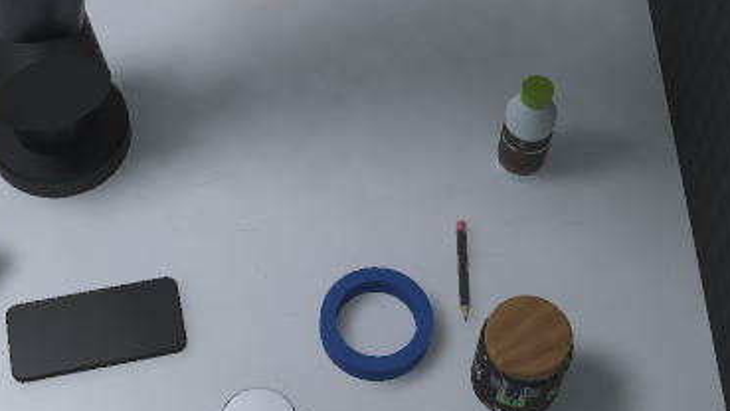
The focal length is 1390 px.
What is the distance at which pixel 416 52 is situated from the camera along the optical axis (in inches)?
57.74

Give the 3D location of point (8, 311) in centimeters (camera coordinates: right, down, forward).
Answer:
(-33.0, 9.8, 129.5)

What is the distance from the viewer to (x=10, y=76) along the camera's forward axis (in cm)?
118.6

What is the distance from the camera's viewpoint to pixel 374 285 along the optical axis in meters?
1.315

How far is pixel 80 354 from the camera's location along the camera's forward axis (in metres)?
1.276

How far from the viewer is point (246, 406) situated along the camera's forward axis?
1155 mm

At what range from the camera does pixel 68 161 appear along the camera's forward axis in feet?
4.414

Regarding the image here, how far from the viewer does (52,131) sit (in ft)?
4.294

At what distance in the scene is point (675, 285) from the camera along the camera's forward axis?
1342 millimetres

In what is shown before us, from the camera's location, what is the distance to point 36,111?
4.078 feet
